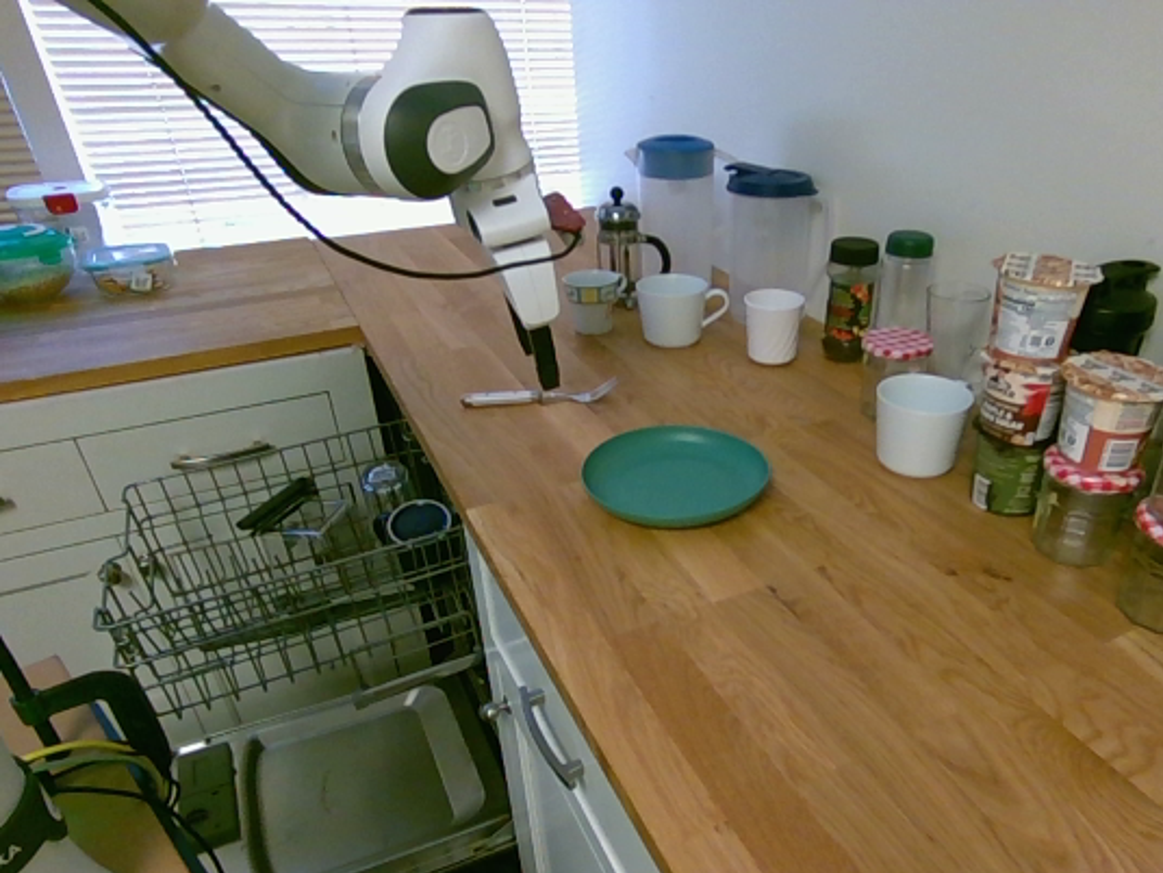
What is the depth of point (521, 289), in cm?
76.0
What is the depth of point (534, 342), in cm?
83.8
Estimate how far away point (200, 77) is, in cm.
60.9
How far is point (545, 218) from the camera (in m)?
0.74
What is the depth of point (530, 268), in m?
0.75
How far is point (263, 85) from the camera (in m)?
0.65
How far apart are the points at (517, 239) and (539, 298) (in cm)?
5.4
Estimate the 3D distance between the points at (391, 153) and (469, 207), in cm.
11.1
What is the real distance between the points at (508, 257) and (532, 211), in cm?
4.5
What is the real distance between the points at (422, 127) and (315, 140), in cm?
10.1
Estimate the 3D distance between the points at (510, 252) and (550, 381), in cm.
16.1
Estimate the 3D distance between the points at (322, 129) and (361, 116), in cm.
4.6
